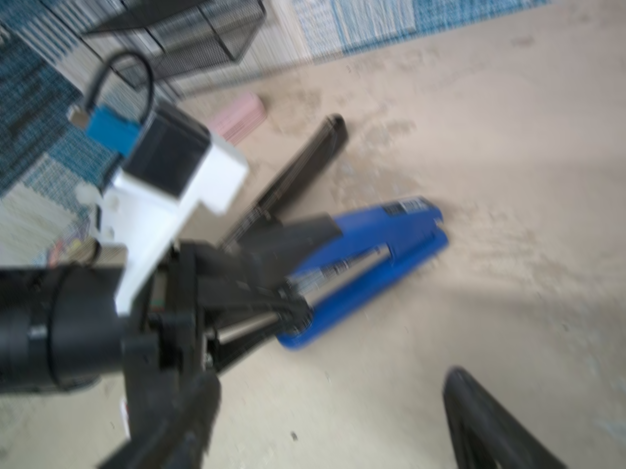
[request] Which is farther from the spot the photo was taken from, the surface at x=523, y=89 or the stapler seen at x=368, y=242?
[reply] the surface at x=523, y=89
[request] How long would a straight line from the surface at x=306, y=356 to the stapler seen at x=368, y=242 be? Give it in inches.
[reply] around 4.2in
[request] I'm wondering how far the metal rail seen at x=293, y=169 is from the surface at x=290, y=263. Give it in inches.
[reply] around 6.6in
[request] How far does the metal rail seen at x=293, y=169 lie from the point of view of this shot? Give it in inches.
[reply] around 12.7in
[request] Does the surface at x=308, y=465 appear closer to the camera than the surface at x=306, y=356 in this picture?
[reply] yes
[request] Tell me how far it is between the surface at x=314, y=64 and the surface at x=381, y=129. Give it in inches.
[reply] around 9.8in
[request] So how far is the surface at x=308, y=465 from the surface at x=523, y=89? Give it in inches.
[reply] around 14.3in
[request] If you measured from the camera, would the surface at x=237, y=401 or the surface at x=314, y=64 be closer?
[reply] the surface at x=237, y=401
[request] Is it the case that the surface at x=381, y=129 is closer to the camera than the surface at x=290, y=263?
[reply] no
